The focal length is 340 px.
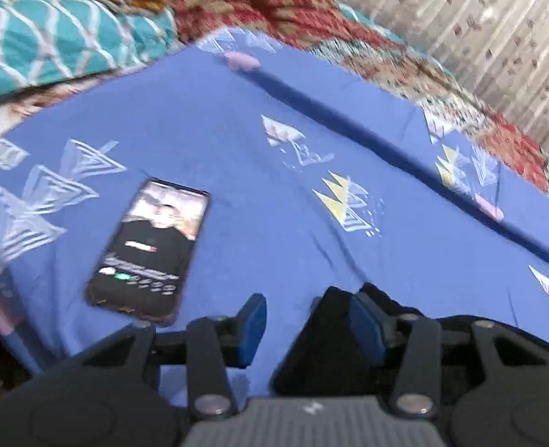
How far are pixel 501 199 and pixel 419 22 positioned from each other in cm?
90.6

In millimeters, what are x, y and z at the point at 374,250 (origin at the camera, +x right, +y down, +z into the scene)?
(122, 33, 404)

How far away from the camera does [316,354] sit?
0.26 meters

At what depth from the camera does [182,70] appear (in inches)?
22.32

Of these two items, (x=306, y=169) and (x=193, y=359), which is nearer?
(x=193, y=359)

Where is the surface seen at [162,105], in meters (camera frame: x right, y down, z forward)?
(-0.171, -0.174, 0.469)

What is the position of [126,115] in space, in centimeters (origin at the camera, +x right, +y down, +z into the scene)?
(-20.5, -14.5, 42.0)

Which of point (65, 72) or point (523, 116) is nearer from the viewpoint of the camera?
point (65, 72)

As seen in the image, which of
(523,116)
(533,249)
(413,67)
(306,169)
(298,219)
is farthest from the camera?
(523,116)

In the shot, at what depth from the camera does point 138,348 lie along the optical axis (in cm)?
8.1

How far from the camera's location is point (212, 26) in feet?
2.21

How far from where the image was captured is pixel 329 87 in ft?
2.18

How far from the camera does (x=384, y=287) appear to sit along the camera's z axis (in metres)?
0.36

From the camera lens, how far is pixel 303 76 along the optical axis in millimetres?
665

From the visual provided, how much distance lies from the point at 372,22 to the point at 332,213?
109.5 cm

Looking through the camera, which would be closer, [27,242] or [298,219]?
[27,242]

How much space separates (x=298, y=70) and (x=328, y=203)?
38.0 cm

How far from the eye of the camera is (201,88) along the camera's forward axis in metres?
0.55

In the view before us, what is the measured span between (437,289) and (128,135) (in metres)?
0.44

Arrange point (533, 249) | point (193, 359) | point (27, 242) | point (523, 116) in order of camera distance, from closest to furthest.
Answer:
point (193, 359)
point (27, 242)
point (533, 249)
point (523, 116)

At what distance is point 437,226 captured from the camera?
526 millimetres

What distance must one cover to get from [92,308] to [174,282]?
7.3 centimetres

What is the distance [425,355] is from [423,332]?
0.042 ft
